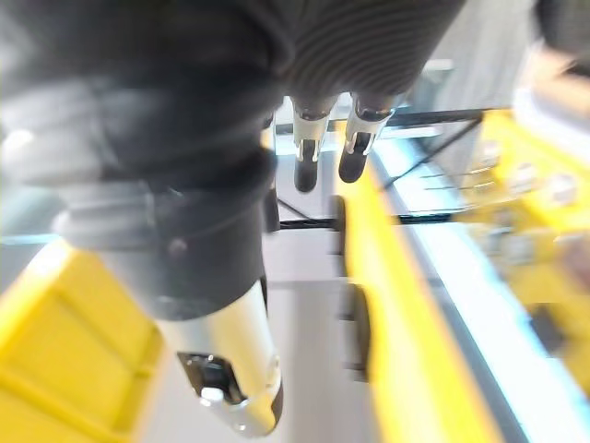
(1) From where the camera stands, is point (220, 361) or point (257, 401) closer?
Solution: Between point (220, 361) and point (257, 401), the one more in the foreground is point (220, 361).
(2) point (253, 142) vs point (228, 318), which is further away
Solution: Measured from the camera, the farther of point (253, 142) and point (228, 318) is point (228, 318).
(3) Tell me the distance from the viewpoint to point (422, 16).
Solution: In this image, the depth of point (422, 16) is roughly 7.5cm.
